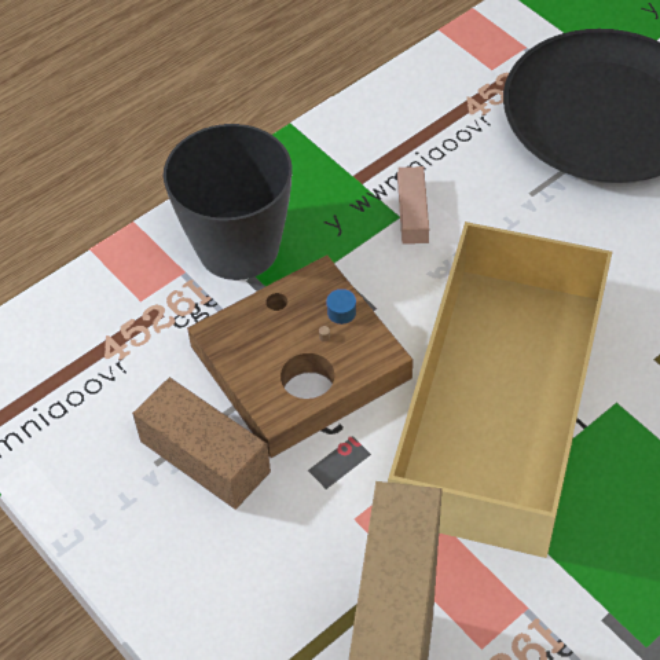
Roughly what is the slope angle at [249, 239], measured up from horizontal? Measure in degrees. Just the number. 81
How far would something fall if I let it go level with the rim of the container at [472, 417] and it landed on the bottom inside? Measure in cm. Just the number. 4.5
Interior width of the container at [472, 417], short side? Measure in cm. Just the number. 8.4
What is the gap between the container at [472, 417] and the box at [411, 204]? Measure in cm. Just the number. 2.9
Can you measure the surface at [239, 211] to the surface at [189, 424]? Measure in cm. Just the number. 17.6
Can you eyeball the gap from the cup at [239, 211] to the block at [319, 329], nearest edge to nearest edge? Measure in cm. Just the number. 1.9
